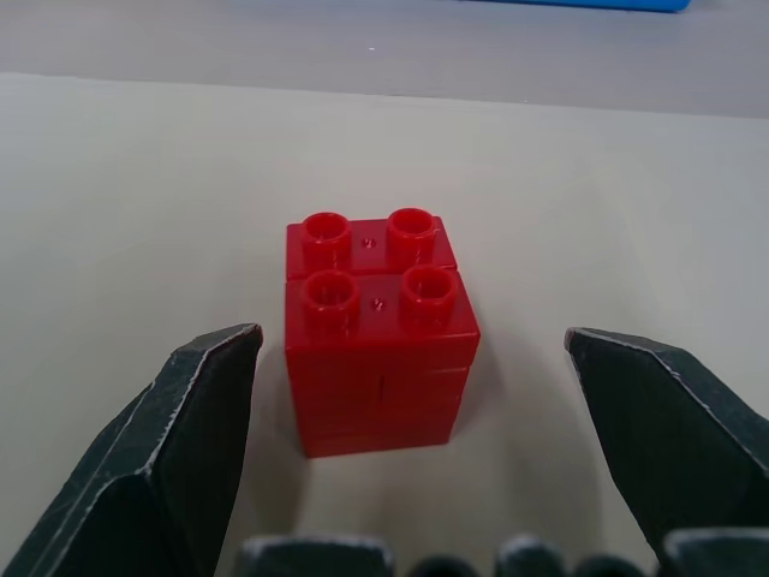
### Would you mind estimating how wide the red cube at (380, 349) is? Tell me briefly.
The red cube at (380, 349): about 3.3 cm.

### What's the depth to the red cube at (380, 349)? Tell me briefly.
Roughly 8.1 cm.

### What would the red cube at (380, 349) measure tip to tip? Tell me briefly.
Around 4.8 cm, longest side.

